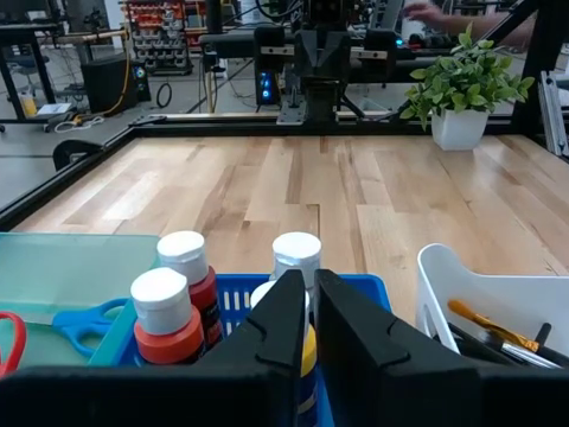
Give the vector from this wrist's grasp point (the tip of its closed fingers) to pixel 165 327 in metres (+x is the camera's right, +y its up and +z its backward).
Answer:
(-0.063, -0.034, -0.069)

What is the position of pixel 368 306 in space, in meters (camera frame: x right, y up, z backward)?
(0.017, -0.020, -0.081)

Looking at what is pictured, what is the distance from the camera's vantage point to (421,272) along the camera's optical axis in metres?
0.227

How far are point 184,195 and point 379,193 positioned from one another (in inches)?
10.08

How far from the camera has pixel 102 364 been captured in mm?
197

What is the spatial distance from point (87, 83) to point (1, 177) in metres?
1.725

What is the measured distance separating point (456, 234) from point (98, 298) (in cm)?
35.3

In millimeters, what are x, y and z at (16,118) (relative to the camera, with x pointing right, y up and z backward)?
(-2848, 1012, -3969)

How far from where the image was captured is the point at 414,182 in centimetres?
52.8

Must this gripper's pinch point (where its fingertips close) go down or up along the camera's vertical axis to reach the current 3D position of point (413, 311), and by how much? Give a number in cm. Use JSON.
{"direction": "down", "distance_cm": 5.8}

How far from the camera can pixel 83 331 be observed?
0.936ft

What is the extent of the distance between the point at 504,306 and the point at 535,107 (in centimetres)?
54.4

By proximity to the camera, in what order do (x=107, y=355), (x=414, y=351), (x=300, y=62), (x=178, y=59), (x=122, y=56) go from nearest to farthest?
1. (x=414, y=351)
2. (x=107, y=355)
3. (x=300, y=62)
4. (x=122, y=56)
5. (x=178, y=59)

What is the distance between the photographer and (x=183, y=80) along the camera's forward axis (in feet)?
18.591

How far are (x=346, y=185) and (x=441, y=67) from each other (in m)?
0.241

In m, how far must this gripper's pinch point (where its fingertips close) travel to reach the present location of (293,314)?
0.034

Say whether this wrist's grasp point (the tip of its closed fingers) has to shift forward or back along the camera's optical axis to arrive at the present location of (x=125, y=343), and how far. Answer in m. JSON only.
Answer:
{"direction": "forward", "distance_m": 0.104}

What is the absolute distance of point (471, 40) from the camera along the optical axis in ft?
1.866

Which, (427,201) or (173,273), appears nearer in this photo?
(173,273)

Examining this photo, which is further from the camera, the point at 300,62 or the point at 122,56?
the point at 122,56

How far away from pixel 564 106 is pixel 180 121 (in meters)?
0.763

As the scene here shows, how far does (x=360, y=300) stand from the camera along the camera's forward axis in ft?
0.275

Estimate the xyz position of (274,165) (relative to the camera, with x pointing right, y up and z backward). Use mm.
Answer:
(-16, 74, -596)

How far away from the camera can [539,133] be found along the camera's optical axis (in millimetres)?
658

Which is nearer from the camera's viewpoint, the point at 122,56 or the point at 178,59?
the point at 122,56

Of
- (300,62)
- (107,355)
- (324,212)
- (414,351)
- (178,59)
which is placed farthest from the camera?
(178,59)

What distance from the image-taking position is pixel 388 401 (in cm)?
5.7
